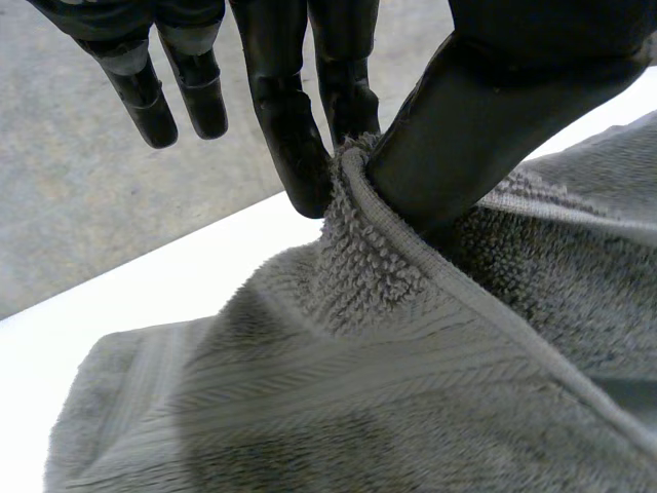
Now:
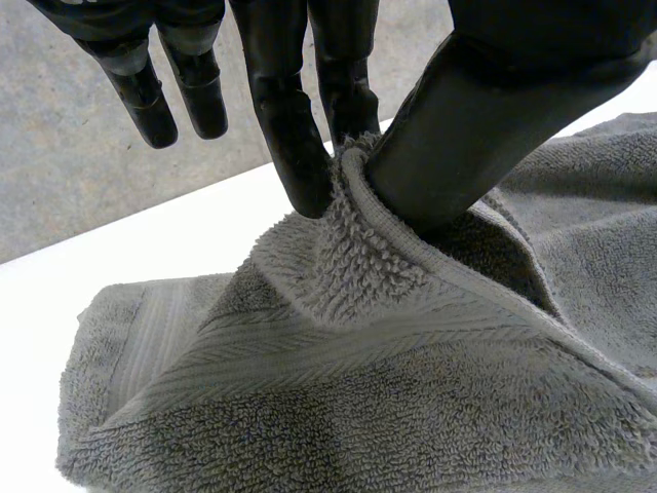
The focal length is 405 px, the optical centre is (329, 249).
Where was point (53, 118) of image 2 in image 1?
[61, 171]
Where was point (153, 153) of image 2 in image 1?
[157, 197]
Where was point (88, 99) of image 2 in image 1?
[93, 150]
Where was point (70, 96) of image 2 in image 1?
[75, 149]
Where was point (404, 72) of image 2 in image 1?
[398, 98]
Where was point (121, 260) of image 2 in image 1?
[127, 304]
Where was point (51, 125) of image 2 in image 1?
[59, 178]
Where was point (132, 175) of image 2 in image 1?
[138, 218]
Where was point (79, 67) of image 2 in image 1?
[83, 121]
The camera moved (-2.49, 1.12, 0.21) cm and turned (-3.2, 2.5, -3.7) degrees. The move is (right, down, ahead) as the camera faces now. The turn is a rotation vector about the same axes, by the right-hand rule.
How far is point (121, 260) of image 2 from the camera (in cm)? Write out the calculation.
Same point in image 1: (127, 304)
Lens distortion: small
Without the rotation = (127, 304) rotated by (3.2, -2.5, 3.7) degrees = (103, 268)
Disparity in x = 103 - 121 = -18 px
Pixels from centre = 103 - 329 = -226 px
Depth = (focal length * move right - pixels from centre * move ahead) / disparity = (405 * (-2.49) - (-226) * 0.21) / (-18) = (-1008.45 - (-47.46)) / (-18) = -960.99 / (-18) = 53.4 cm
